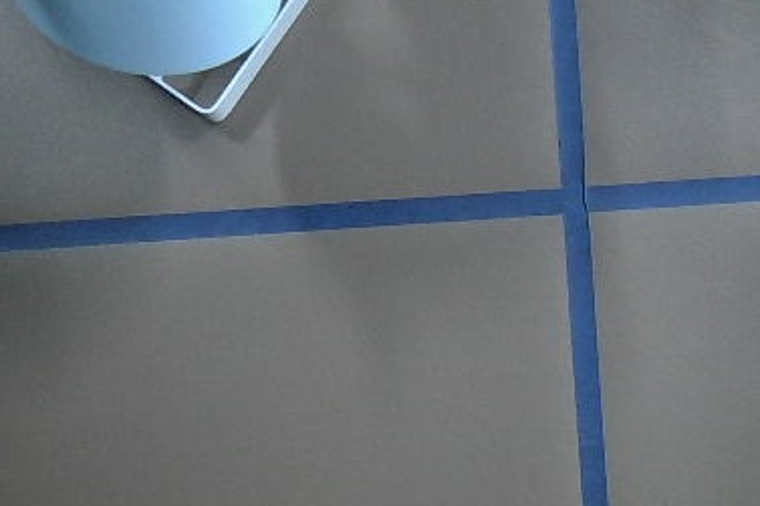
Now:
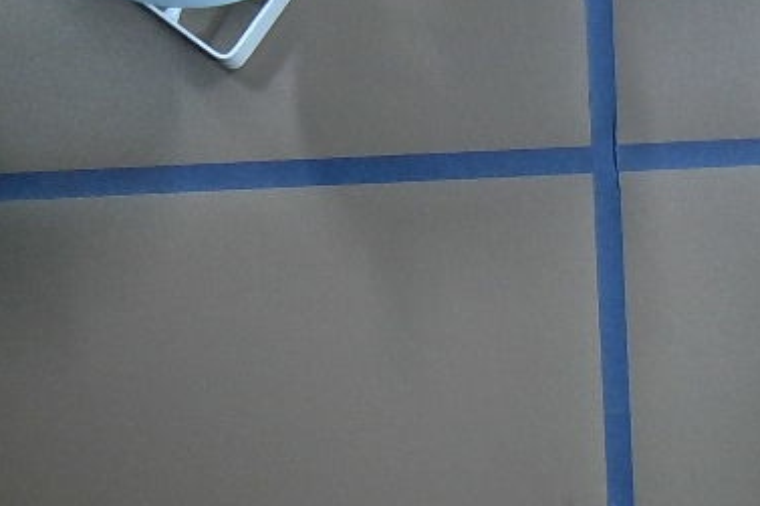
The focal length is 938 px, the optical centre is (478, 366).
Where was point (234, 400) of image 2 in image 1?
[222, 438]
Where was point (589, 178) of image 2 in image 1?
[560, 219]
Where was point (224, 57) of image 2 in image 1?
[207, 111]
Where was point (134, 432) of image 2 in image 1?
[125, 471]
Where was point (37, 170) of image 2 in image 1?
[30, 221]
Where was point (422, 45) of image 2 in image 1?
[397, 95]
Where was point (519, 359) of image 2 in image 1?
[495, 394]
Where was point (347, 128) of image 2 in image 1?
[326, 175]
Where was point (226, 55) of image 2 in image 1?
[209, 109]
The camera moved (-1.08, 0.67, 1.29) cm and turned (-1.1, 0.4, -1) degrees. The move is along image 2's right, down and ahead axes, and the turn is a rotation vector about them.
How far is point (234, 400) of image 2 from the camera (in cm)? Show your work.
In image 1: (222, 438)
Lens distortion: small
With the camera's turn undone = (222, 438) rotated by (1.1, -0.4, 1) degrees = (214, 415)
Parallax in x = 214 - 234 = -20 px
Pixels from centre = 214 - 478 = -264 px
Depth = (focal length · move right - pixels from centre · move ahead) / parallax = (938 · (-1.08) - (-264) · 1.29) / (-20) = (-1013.04 - (-340.56)) / (-20) = -672.48 / (-20) = 33.6 cm
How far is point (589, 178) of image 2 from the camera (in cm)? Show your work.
In image 1: (560, 219)
Lens distortion: small
With the camera's turn undone = (560, 219) rotated by (1.1, -0.4, 1) degrees = (556, 202)
Parallax in x = 556 - 589 = -33 px
Pixels from centre = 556 - 478 = 78 px
Depth = (focal length · move right - pixels from centre · move ahead) / parallax = (938 · (-1.08) - 78 · 1.29) / (-33) = (-1013.04 - 100.62) / (-33) = -1113.66 / (-33) = 33.7 cm
